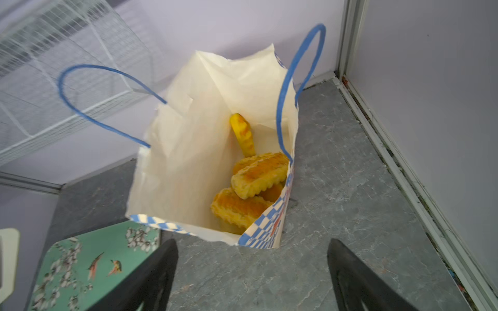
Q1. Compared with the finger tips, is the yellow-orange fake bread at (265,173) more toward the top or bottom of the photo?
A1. Top

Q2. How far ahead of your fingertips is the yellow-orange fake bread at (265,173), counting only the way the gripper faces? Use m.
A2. 0.239m

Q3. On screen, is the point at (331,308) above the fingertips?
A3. No

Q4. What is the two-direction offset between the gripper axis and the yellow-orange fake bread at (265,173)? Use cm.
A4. Right: 3.2cm, down: 11.5cm

